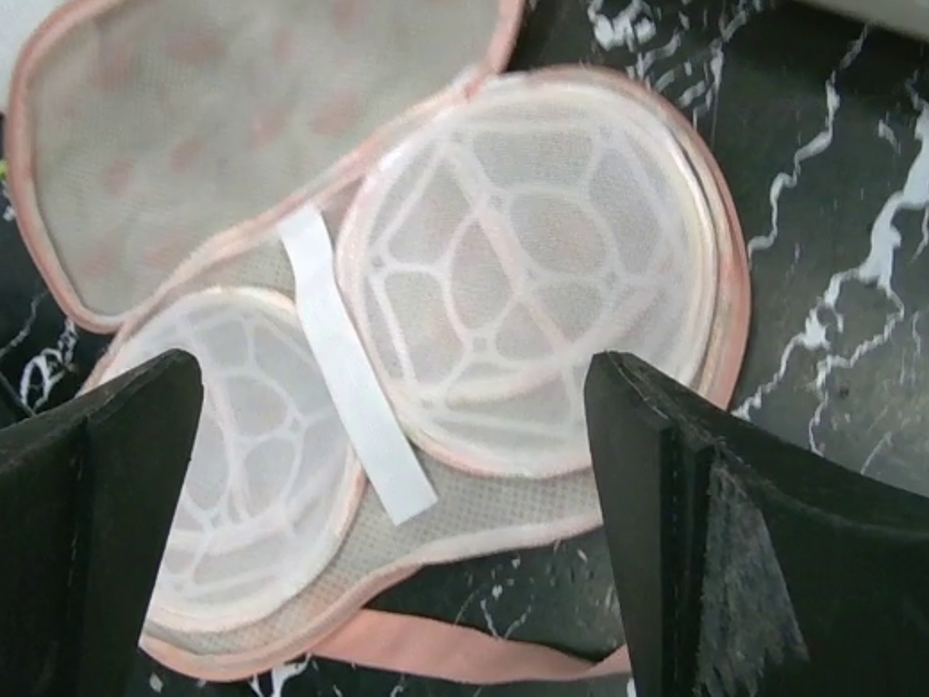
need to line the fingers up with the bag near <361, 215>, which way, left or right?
Left

